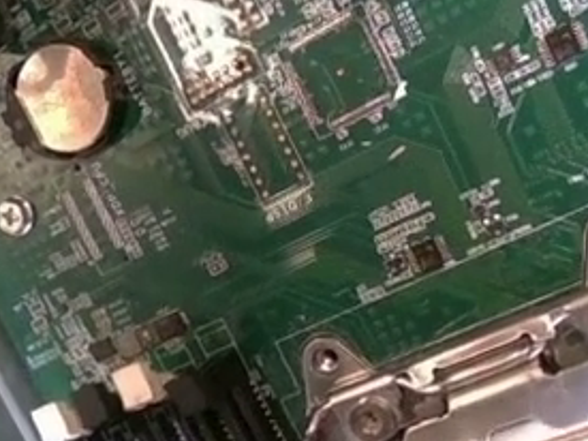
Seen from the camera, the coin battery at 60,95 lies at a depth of 16 cm.
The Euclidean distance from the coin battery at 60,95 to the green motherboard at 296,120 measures 4 cm.
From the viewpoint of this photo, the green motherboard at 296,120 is 15 cm away.
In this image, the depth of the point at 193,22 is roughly 16 cm.
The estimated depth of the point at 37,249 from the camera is 17 cm.
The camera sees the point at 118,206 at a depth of 17 cm.
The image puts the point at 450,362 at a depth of 15 cm.
